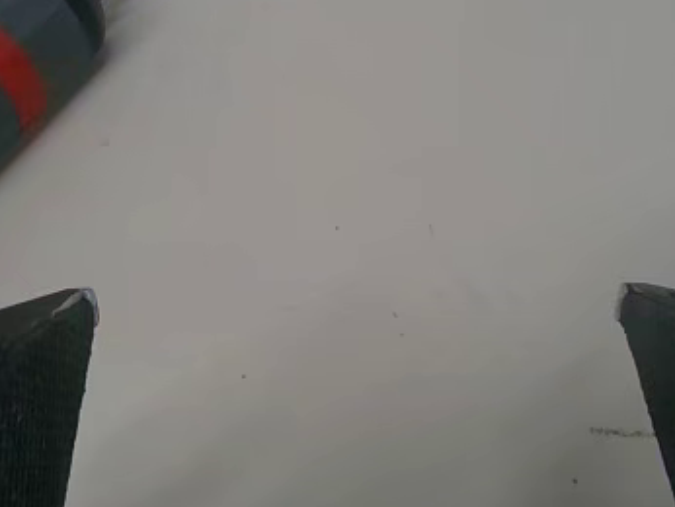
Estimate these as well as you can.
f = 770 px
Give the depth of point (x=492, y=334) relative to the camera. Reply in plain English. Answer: The camera sees point (x=492, y=334) at a depth of 14.2 cm.
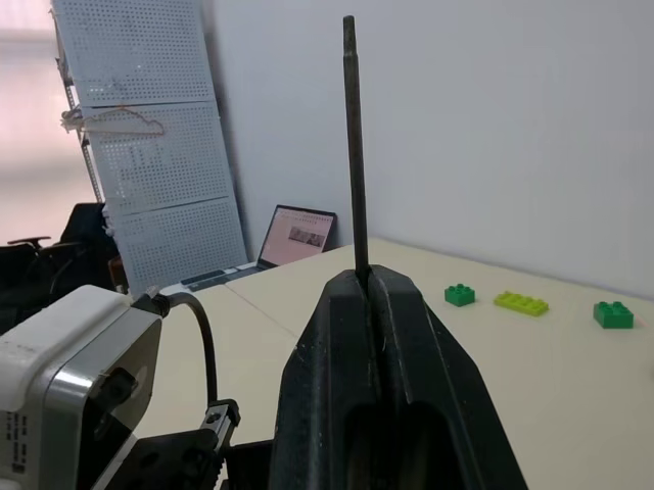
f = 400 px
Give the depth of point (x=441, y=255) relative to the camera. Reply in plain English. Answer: The camera sees point (x=441, y=255) at a depth of 80.1 cm.
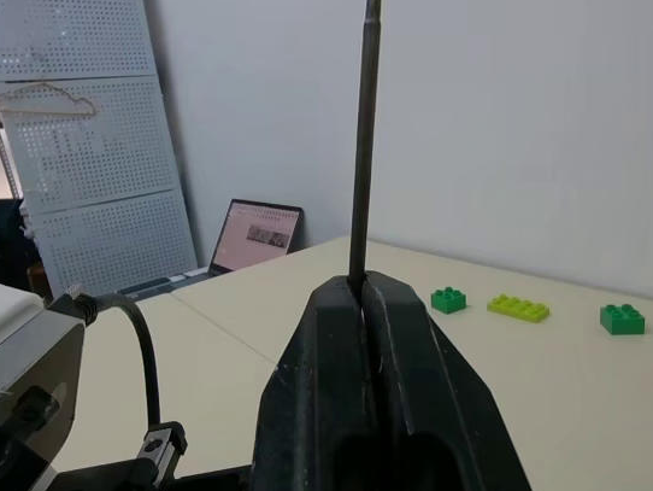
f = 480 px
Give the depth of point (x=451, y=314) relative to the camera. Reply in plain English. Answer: The camera sees point (x=451, y=314) at a depth of 58.9 cm.
